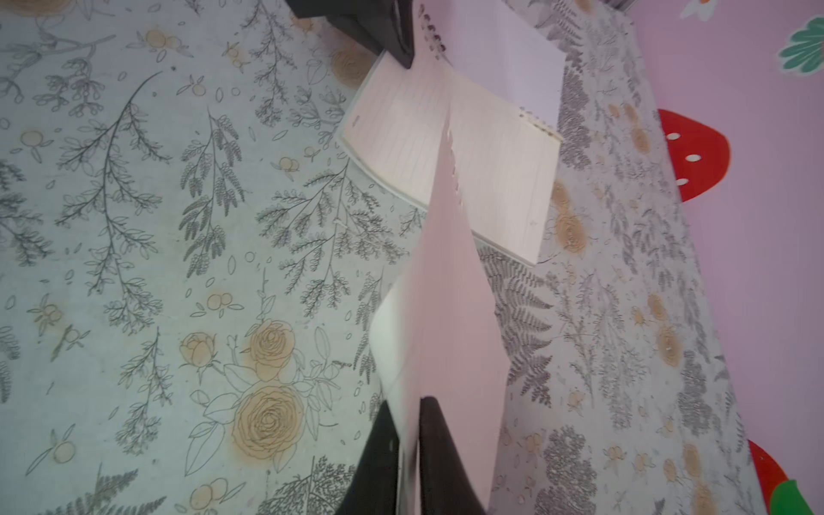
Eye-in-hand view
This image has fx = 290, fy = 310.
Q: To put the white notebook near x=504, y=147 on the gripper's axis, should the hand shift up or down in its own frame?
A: The gripper should go up.
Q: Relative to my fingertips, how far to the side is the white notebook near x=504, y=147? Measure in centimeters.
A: For the white notebook near x=504, y=147: 10.0 cm right.
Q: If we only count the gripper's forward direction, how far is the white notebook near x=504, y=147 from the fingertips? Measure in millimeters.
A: 255 mm ahead.
